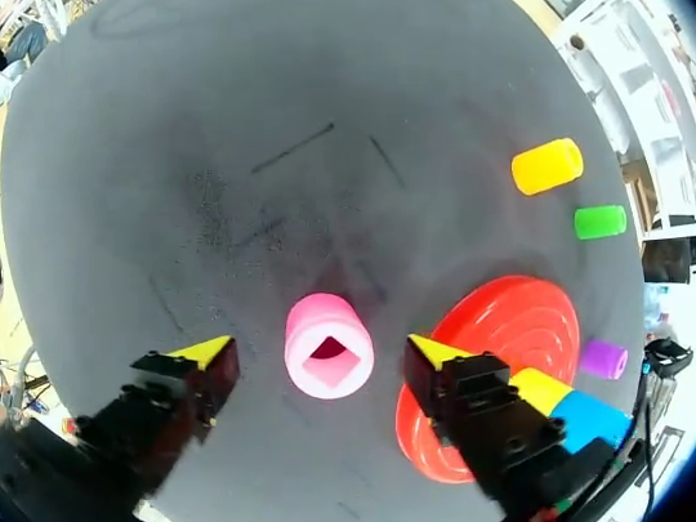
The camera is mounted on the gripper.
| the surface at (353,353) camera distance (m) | 0.101 |
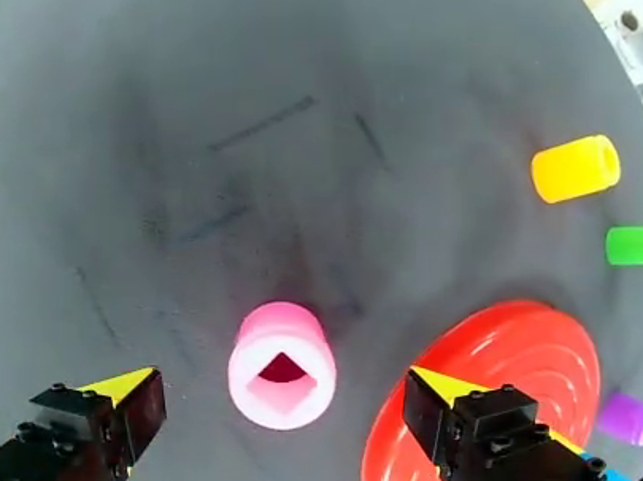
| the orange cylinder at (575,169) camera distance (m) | 0.136 |
